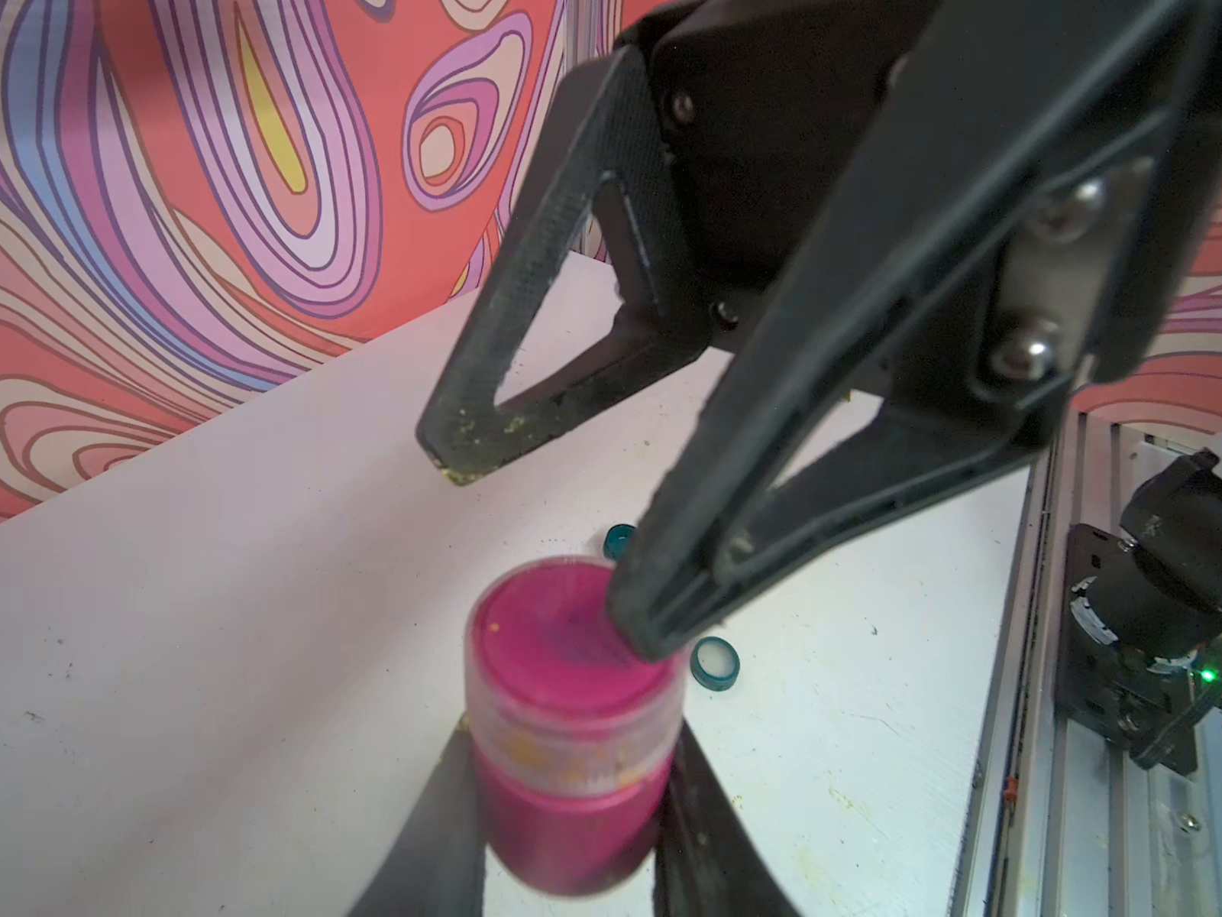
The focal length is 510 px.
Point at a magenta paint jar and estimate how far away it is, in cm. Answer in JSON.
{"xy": [573, 708], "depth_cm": 6.9}
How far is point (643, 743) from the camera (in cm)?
7.3
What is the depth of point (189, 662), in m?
0.365
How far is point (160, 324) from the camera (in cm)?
50.1
